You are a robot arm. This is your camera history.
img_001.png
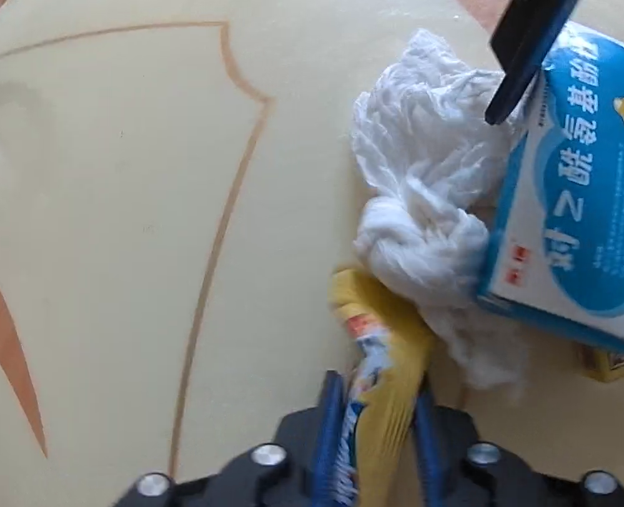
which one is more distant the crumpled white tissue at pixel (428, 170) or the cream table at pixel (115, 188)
cream table
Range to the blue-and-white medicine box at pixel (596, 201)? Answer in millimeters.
80
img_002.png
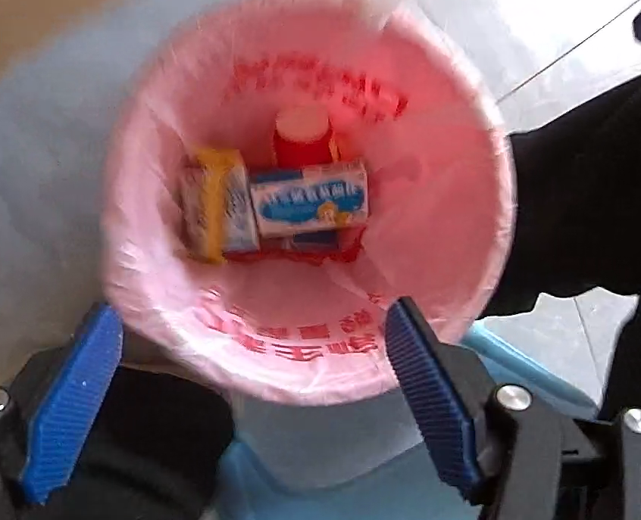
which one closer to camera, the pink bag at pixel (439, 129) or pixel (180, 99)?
pixel (180, 99)
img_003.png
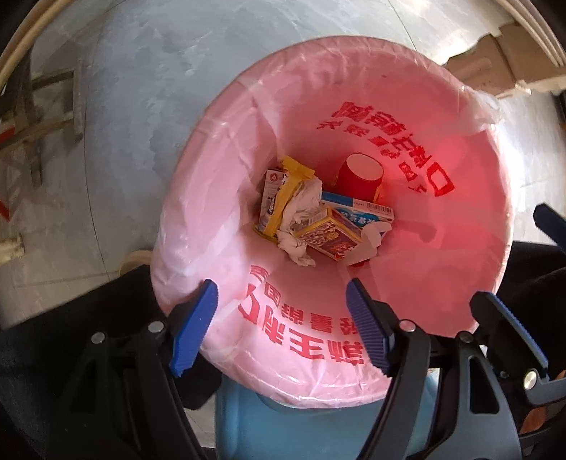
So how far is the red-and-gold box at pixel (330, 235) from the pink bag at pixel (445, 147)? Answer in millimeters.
167
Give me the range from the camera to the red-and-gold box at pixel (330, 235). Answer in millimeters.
266
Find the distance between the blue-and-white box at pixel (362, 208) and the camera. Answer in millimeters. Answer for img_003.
270
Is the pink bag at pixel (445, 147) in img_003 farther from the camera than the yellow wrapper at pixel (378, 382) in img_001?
yep
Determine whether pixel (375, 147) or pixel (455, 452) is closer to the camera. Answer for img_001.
pixel (455, 452)
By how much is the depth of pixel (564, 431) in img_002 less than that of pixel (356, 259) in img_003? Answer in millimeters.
230
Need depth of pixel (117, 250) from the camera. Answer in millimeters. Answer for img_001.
163
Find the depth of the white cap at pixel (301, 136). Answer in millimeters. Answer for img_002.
423
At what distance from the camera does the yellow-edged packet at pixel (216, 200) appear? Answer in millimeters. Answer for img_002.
416
